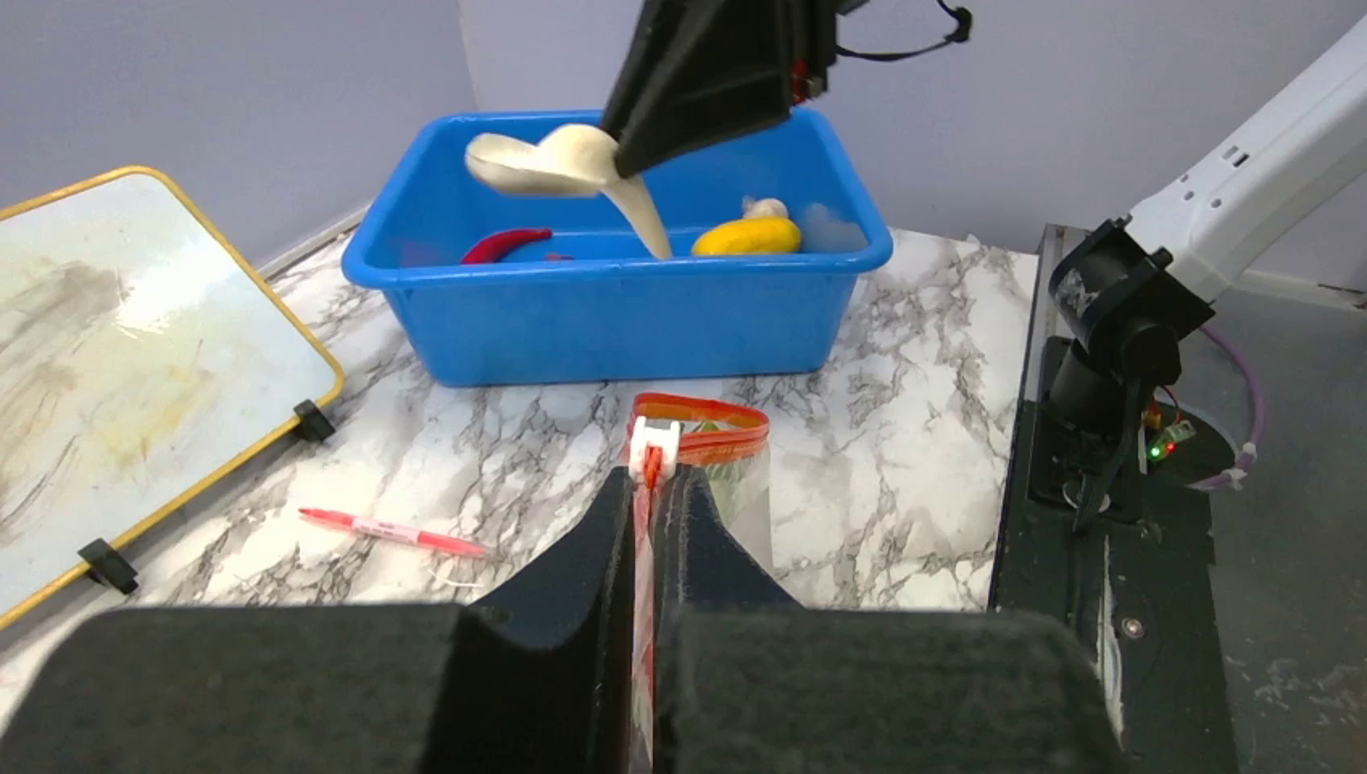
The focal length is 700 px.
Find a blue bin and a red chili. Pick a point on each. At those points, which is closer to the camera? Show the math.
Blue bin: at (605, 315), depth ≈ 51.3 cm
Red chili: at (500, 242), depth ≈ 70.6 cm
Compare the depths: 51.3 < 70.6
Closer to the camera: blue bin
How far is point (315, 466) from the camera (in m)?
0.507
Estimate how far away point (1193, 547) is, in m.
0.445
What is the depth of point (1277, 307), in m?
0.651
